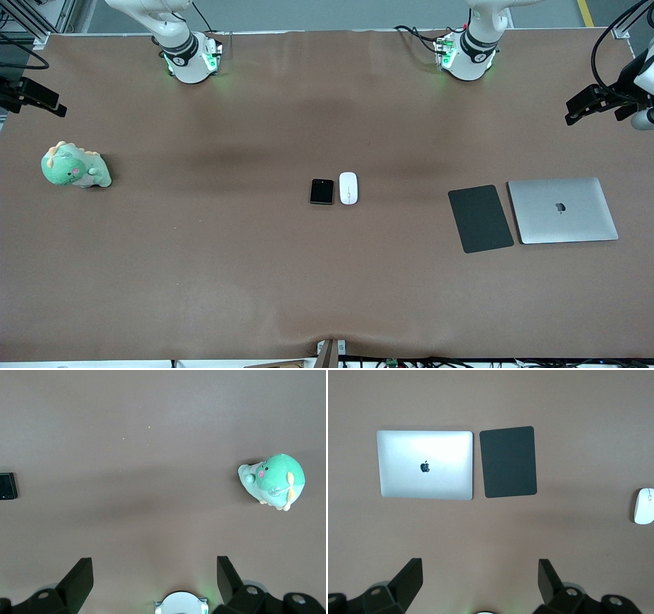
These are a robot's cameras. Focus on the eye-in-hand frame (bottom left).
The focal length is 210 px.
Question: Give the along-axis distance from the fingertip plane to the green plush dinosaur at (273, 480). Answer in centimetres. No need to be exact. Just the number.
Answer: 31

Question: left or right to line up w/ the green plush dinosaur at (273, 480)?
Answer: right

